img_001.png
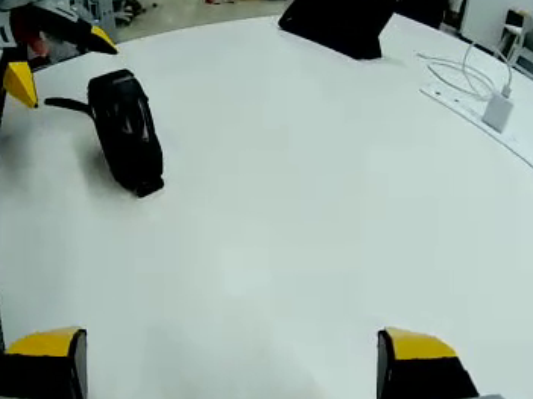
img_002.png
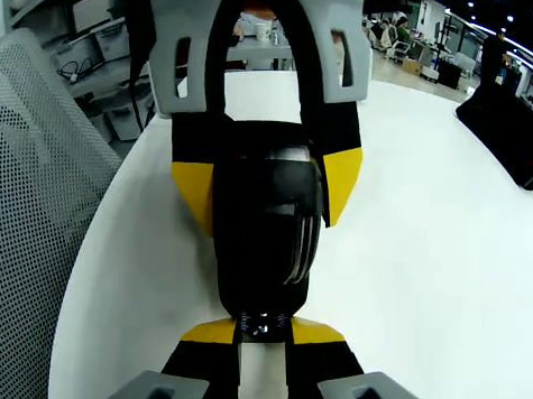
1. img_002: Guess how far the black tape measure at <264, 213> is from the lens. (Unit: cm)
8.5
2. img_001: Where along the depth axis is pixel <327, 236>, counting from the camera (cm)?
24.2
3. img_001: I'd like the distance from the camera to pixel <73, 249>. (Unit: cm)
20.9
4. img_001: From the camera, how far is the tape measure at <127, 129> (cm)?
22.8
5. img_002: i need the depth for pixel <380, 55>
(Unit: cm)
388.3
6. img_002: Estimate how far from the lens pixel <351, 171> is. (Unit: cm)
11.3
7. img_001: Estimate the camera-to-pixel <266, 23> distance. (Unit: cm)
65.5
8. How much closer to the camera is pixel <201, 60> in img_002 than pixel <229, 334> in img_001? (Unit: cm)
9.6
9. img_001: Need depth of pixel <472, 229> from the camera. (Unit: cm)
25.7
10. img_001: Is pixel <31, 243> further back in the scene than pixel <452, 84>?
no
